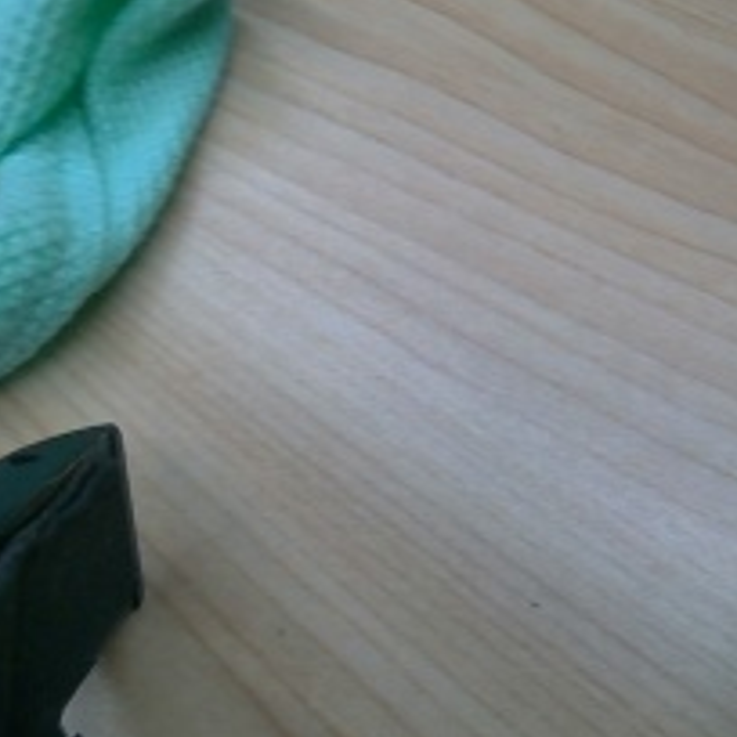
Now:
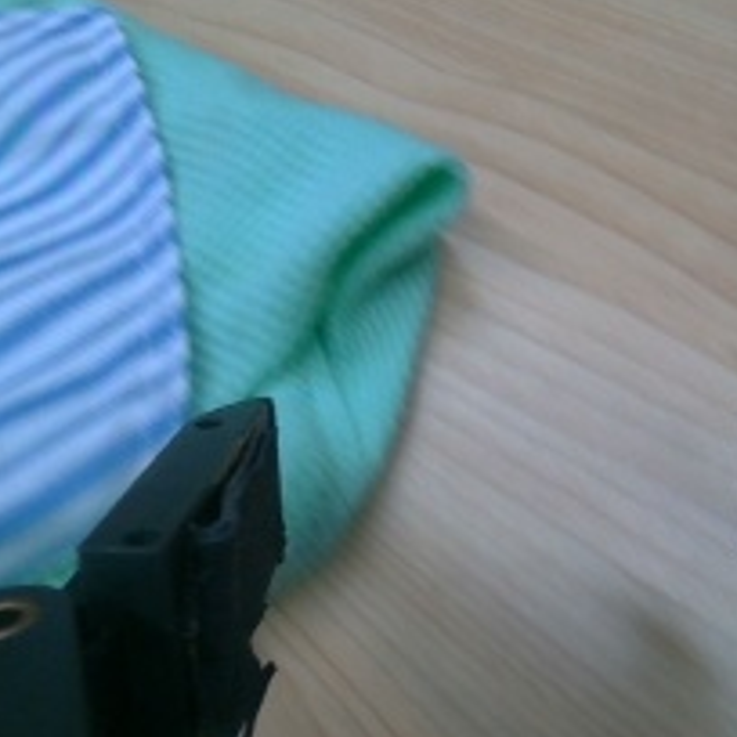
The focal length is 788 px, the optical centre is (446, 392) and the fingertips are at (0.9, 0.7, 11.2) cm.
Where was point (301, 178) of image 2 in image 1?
out of view
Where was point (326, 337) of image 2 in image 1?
[87, 111]
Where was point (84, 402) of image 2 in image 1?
out of view
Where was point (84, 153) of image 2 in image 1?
out of view
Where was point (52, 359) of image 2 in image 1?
out of view
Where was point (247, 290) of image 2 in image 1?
out of view
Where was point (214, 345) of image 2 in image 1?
out of view
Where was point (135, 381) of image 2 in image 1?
out of view
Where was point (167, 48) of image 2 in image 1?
out of view
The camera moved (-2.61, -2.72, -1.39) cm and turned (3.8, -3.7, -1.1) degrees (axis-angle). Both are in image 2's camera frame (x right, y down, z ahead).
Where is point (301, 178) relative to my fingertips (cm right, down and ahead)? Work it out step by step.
Same point in image 1: out of view, so can't triangulate
Depth by eye ~ 14.1 cm
Right of the camera = (x - centre x) * depth / focal length = (301 - 446) * 14.1 / 788 = -2.6 cm
Down from the camera = (y - centre y) * depth / focal length = (178 - 392) * 14.1 / 788 = -3.8 cm
Offset = (right, down, depth) - fingertips = (-2.6, -3.8, 14.1) - (0.9, 0.7, 11.2) = (-3.5, -4.5, 2.9) cm
Would the fingertips close on that exact spot? no
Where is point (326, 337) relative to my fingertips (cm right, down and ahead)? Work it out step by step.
Same point in image 1: (87, 111)
Lens distortion: small
Corrected for the turn = (87, 111) rotated by (-3.8, 3.7, 1.1) degrees = (158, 169)
Parallax in x = 158 - 326 = -168 px
Pixels from centre = 158 - 446 = -288 px
Depth = (focal length * move right - pixels from centre * move ahead) / parallax = (788 * (-2.61) - (-288) * (-1.39)) / (-168) = (-2056.68 - 400.32) / (-168) = -2457 / (-168) = 14.6 cm
Right of the camera = (x - centre x) * depth / focal length = (326 - 446) * 14.6 / 788 = -2.2 cm
Down from the camera = (y - centre y) * depth / focal length = (337 - 392) * 14.6 / 788 = -1.0 cm
Offset = (right, down, depth) - fingertips = (-2.2, -1.0, 14.6) - (0.9, 0.7, 11.2) = (-3.1, -1.7, 3.4) cm
Would the fingertips close on that exact spot? no
